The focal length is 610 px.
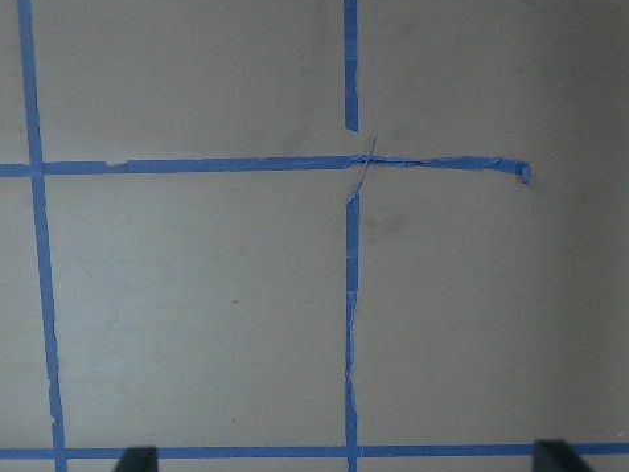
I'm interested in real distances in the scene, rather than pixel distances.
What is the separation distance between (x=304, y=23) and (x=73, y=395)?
13.69 inches

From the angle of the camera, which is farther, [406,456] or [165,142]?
[406,456]

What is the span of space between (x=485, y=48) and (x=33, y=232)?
0.372 meters

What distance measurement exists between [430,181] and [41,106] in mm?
301

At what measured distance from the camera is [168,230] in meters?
0.475

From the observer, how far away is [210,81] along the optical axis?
458 mm

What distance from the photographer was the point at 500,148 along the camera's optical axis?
46.8 centimetres

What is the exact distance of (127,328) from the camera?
0.487 meters

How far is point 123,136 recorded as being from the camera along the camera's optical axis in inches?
18.24

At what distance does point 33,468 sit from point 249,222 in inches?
10.95

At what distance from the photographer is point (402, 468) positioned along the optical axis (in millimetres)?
509

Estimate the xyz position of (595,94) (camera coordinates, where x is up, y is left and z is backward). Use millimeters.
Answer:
(105, -208, -462)

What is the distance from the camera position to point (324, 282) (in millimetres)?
483

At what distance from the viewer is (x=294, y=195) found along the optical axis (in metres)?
0.472

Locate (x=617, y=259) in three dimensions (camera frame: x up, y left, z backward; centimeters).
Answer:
(-1.8, -23.5, -48.2)

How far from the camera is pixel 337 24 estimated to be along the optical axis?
452mm

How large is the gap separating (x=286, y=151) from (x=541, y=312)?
0.776 ft

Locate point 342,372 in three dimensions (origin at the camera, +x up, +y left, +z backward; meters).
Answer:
(-0.110, -0.023, -0.495)

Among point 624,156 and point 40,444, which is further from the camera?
point 40,444

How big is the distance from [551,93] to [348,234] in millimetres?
184

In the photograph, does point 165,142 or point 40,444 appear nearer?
point 165,142
